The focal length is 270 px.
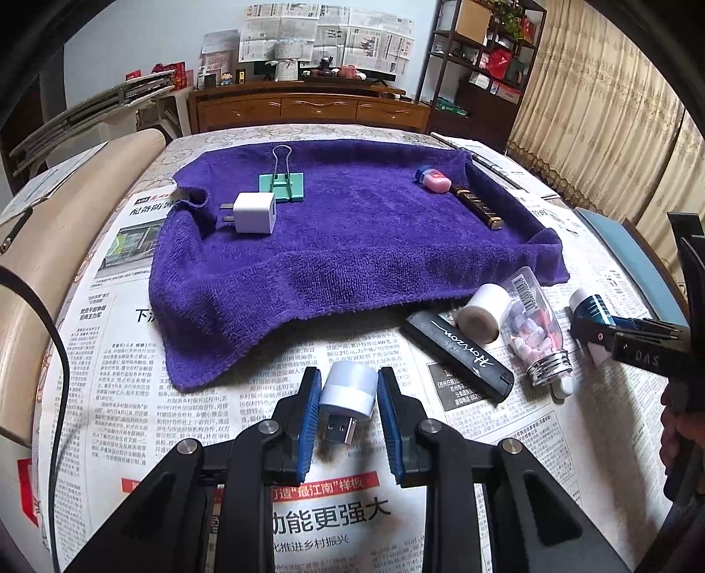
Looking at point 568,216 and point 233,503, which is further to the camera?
point 568,216

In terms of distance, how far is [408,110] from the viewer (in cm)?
166.4

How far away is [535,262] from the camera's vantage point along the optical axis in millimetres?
189

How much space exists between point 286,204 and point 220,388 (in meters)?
0.17

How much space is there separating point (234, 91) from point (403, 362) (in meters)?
2.05

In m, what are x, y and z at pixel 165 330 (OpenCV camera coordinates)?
(-0.100, 0.013, 0.124)

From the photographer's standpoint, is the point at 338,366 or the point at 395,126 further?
the point at 395,126

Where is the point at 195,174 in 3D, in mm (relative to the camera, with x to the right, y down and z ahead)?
(-136, -118, 193)

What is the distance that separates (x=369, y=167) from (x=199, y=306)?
10.15 inches

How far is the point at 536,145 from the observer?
5.757ft

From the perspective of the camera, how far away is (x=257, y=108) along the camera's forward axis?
1.42m

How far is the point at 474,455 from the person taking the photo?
6.7 cm

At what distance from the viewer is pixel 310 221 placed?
208 millimetres

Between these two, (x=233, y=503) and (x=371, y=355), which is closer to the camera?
(x=233, y=503)

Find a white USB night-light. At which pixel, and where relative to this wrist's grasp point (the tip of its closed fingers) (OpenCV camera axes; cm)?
(348, 395), offset (0.0, -0.1, -2.9)

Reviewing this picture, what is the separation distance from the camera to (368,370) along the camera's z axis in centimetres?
11.1

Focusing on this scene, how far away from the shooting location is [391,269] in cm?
14.4

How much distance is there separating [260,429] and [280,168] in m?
0.26
